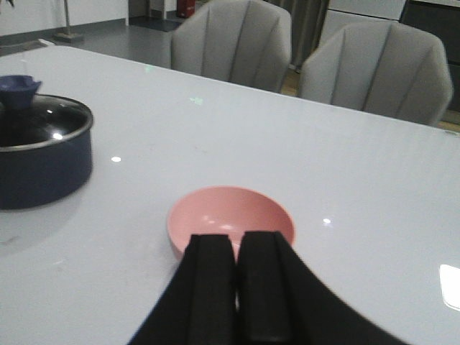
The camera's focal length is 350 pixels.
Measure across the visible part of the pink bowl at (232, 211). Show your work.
Physical size: about 13.0 cm
Opposite edges: (167, 222), (291, 221)
Size in pixels = sqrt((291 - 167)^2 + (222 - 221)^2) = 124 px
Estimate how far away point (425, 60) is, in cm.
116.5
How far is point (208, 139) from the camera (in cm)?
65.6
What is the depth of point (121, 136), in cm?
62.5
